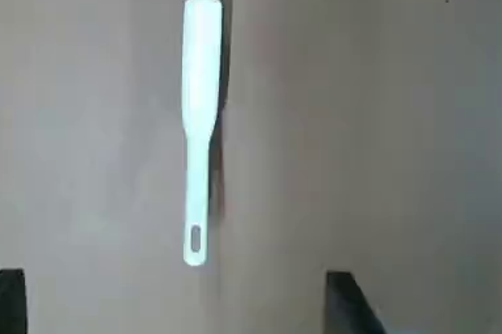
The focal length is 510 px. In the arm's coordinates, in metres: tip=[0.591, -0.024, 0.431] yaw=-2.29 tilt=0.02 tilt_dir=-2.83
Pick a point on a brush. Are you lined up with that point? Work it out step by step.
Brush: pixel (199, 123)
Where the gripper would land: (196, 112)
Error right in the image ~ 0.004 m
Error up in the image ~ -0.012 m
Image right, in the arm's axes = (cos(yaw), sin(yaw)) = (cos(-2.29), sin(-2.29)) = (-0.659, -0.752)
Image up, in the arm's axes = (-sin(yaw), cos(yaw)) = (0.752, -0.659)
Move = error right * image right + error up * image up = 0.004 * (-0.659, -0.752) + (-0.012) * (0.752, -0.659) = (-0.012, 0.005) m
New position = tip + move = (0.591, -0.024) + (-0.012, 0.005) = (0.579, -0.019) m
Length of the move = sqrt((-0.012)**2 + 0.005**2) = 0.013 m
Lined up (within 0.02 m)? 0.013 < 0.02, so yes
